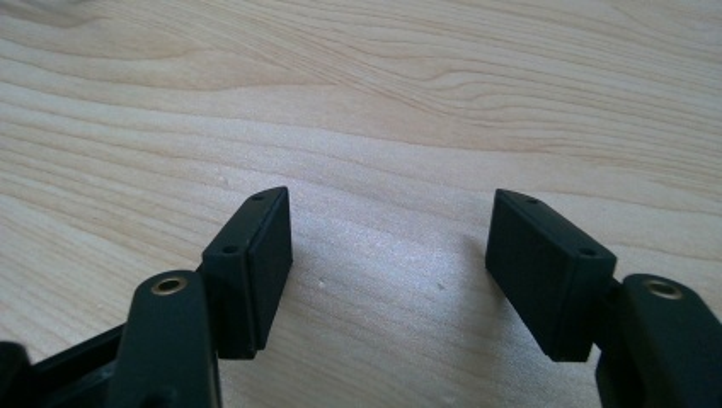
estimated depth of point 608,102 - 0.140m
point 128,177 camera distance - 0.121m
point 402,300 range from camera - 0.102m
point 390,351 farther than point 169,279 by - 0.030m
point 157,189 range from camera - 0.119m
dist point 467,235 to point 402,300 - 0.029m
depth of point 467,235 - 0.112m
